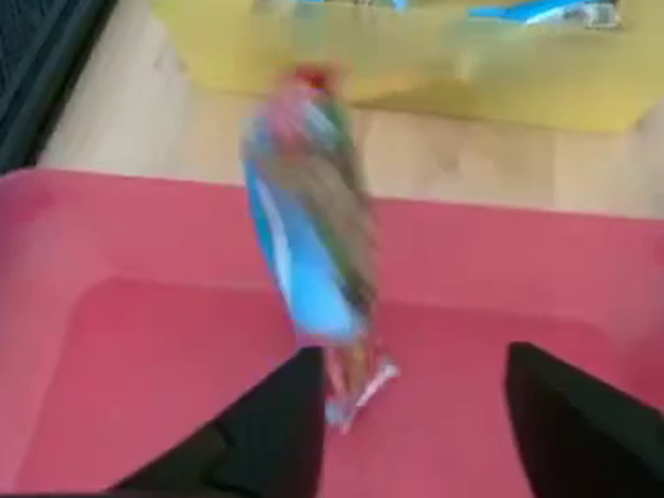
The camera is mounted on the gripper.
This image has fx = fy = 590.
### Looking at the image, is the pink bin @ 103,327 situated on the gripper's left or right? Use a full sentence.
The side of the gripper that the pink bin @ 103,327 is on is the left.

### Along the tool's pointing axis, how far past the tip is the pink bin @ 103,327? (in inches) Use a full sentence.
The pink bin @ 103,327 lies ahead of the gripper tips, along the gripper axis, by 5.1 inches.

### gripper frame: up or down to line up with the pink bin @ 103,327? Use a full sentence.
In the gripper's frame, pointing straight at the pink bin @ 103,327 requires the gripper to move down.

